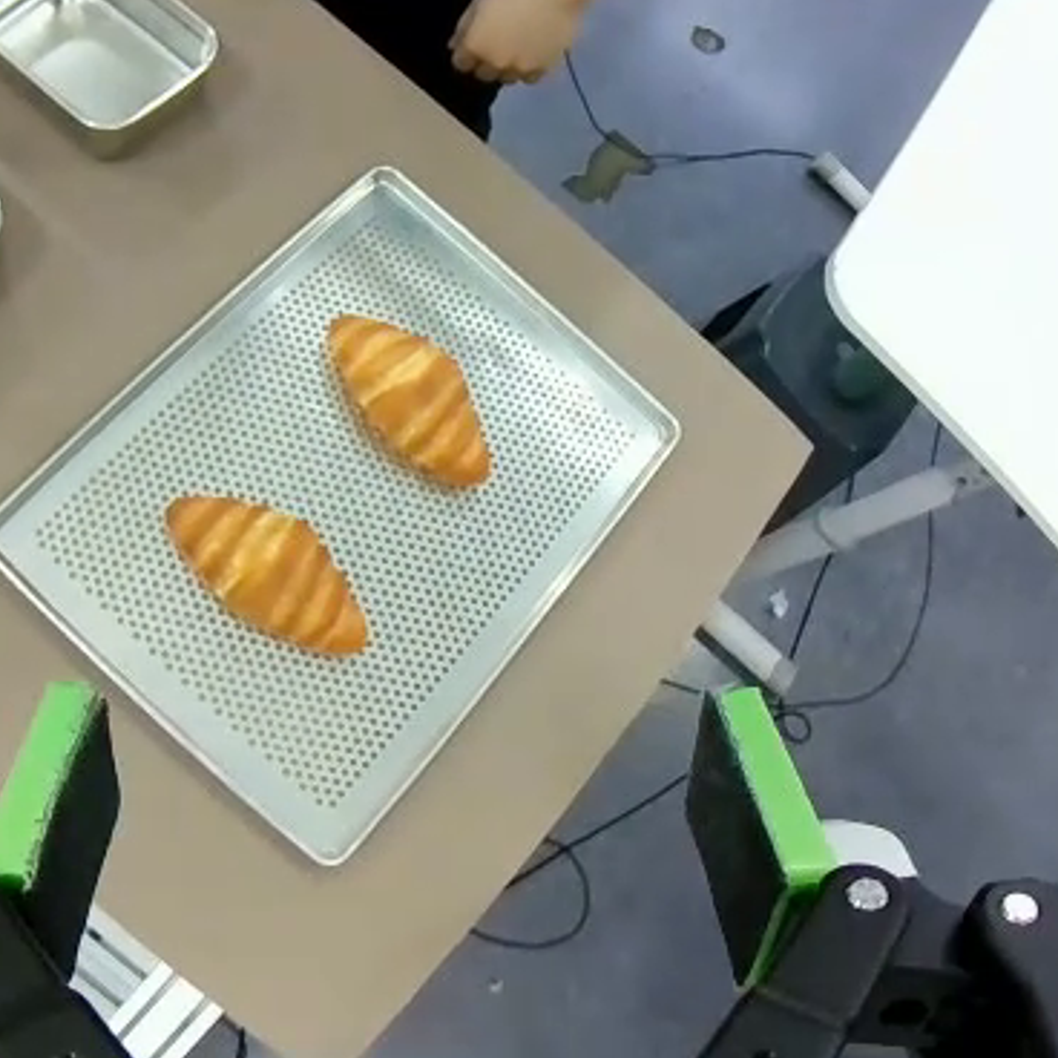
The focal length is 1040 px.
(1) Quick one: is the bread located at (260, 562) under 10 centimetres wide?
Solution: yep
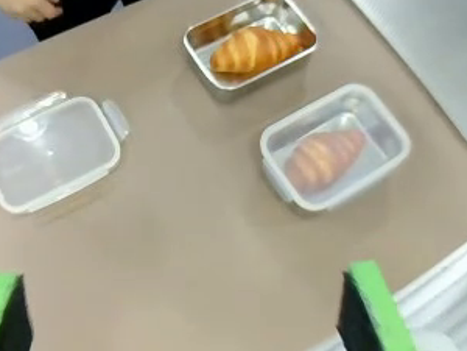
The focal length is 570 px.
(2) Quick one: is the croissant located at (321, 156) under 4 centimetres wide?
Solution: nope
